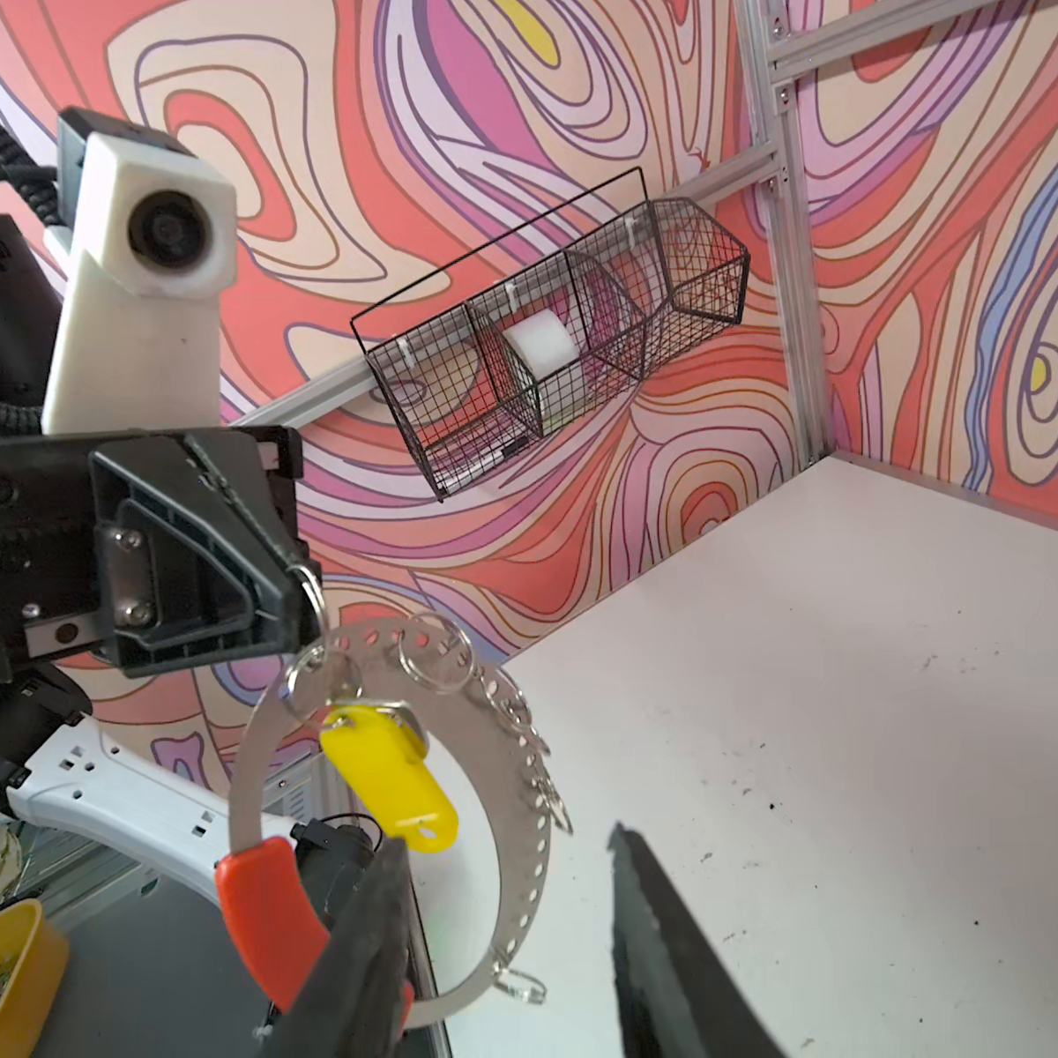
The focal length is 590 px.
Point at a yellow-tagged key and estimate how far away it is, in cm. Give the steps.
Location: (374, 747)
Opposite edges: (362, 800), (425, 753)
Size in the image = √((425 - 362)² + (800 - 753)²) = 79 px
Actual size ≈ 1.9 cm
Distance from the camera = focal length × actual size / size in the image = 590 × 1.9 / 79 = 14.2 cm
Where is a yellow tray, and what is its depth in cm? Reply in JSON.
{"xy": [16, 935], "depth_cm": 63.8}
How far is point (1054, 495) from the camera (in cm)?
61.9
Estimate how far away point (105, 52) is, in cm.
49.9
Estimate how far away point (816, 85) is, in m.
0.66
